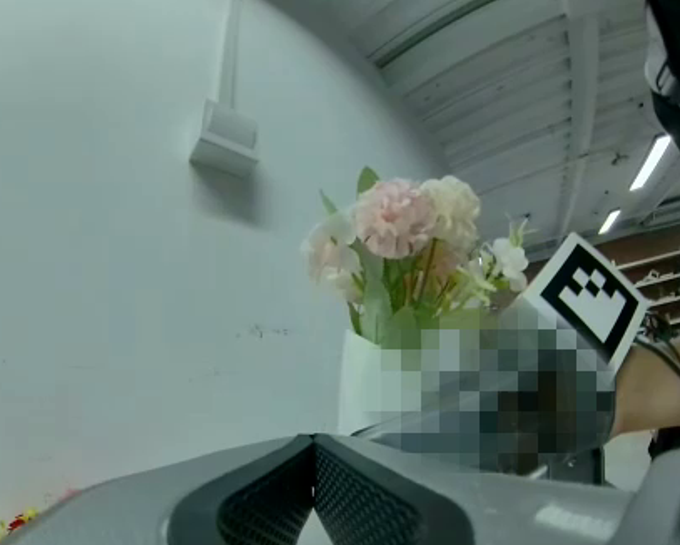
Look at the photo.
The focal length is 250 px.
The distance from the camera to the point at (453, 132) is 1998 millimetres.
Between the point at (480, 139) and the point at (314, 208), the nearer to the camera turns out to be the point at (314, 208).
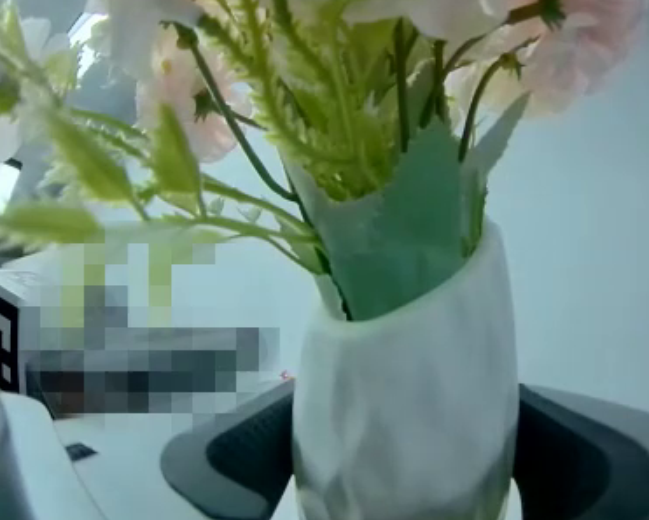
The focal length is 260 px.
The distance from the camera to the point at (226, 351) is 839 millimetres.
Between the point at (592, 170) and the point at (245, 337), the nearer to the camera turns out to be the point at (592, 170).
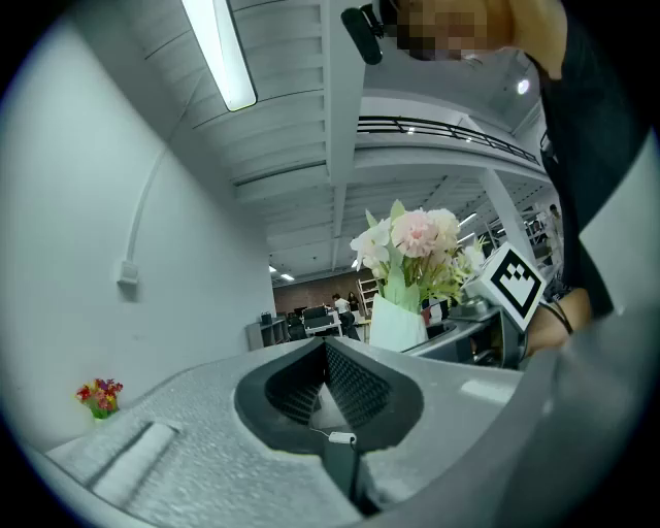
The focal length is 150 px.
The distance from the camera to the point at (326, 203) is 2460 millimetres.
